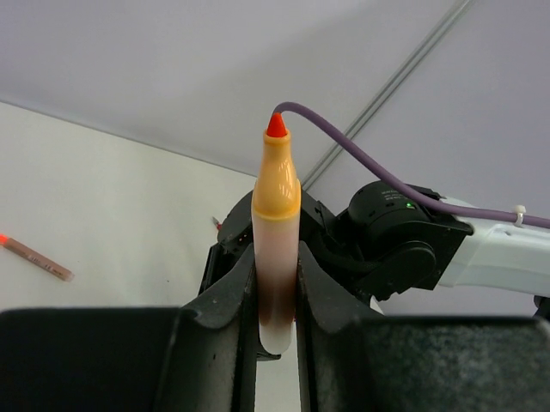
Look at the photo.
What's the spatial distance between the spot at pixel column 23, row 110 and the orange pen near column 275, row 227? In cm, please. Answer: 65.4 cm
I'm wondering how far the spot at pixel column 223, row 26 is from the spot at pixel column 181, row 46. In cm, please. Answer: 8.9 cm
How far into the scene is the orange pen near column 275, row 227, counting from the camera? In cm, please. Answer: 9.9 cm
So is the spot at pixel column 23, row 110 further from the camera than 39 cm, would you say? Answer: yes
